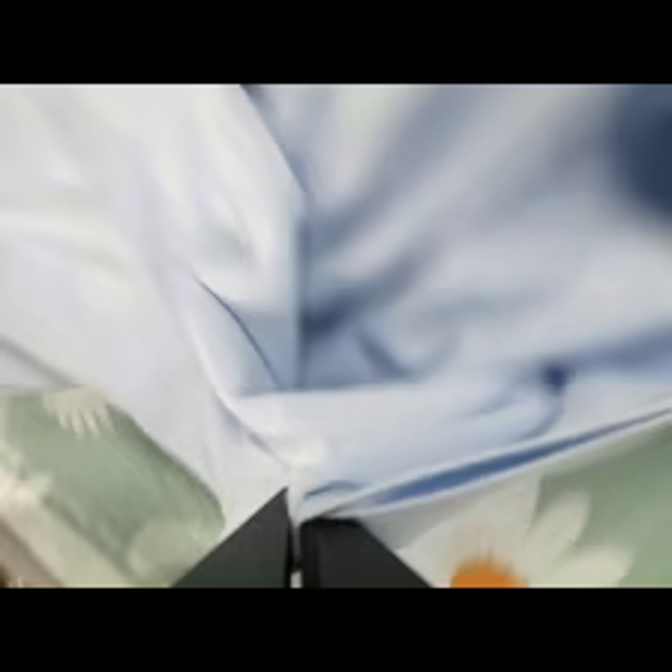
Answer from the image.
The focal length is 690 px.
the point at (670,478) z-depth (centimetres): 21.9
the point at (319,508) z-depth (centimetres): 17.8
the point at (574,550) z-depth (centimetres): 24.4
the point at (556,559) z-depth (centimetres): 24.9
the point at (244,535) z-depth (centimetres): 15.7
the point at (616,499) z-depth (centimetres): 23.1
